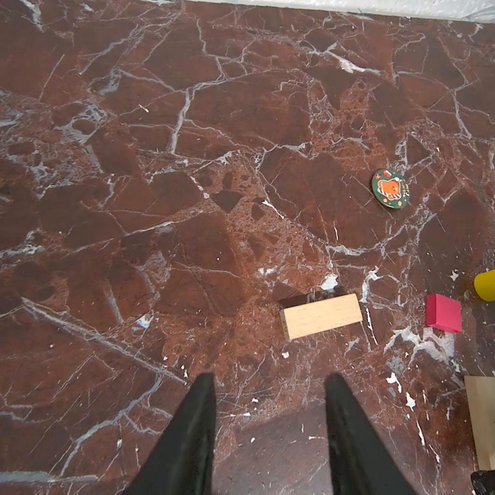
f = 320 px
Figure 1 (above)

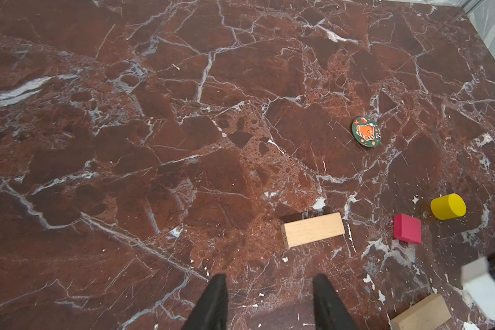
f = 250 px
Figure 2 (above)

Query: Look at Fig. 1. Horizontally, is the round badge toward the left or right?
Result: right
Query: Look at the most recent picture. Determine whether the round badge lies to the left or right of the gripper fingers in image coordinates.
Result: right
